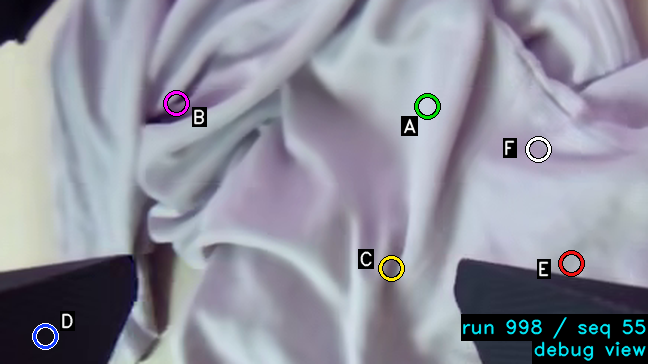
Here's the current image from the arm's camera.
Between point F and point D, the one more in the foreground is point D.
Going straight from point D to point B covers 7.2 inches.
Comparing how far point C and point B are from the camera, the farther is point B.
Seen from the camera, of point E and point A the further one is point A.
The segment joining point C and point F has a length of 2.6 inches.
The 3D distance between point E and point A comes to 2.9 inches.
